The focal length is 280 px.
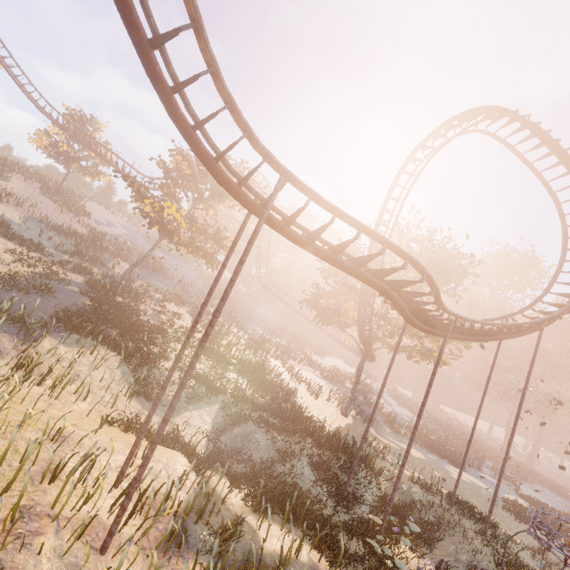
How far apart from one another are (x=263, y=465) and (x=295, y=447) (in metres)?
2.02

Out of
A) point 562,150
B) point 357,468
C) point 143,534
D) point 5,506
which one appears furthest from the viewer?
point 562,150

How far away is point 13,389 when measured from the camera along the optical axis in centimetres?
966

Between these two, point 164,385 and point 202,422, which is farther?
point 202,422

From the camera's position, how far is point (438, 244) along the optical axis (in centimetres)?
2466

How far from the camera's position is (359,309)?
2403cm

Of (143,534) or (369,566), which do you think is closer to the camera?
(143,534)

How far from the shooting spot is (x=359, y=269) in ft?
30.3

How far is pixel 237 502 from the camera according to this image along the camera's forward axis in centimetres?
1040

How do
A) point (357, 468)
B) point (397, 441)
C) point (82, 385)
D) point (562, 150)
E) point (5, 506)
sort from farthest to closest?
point (397, 441) → point (562, 150) → point (357, 468) → point (82, 385) → point (5, 506)

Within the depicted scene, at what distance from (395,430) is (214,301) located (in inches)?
1047

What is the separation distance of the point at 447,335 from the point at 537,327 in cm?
791

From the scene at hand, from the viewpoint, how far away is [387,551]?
9516 millimetres

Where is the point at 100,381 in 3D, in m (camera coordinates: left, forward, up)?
(8.59, 13.25, -4.49)

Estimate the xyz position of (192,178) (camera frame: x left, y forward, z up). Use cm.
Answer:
(818, 2530, 945)

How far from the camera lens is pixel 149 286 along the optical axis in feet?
95.8

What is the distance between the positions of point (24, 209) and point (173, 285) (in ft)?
54.8

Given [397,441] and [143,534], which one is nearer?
[143,534]

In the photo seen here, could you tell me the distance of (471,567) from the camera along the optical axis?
428 inches

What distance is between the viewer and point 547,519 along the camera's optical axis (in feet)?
74.1

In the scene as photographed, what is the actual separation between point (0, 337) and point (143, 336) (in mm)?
7724

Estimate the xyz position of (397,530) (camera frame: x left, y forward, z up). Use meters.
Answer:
(-4.54, 11.48, -9.88)

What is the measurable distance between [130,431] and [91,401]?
2284 mm
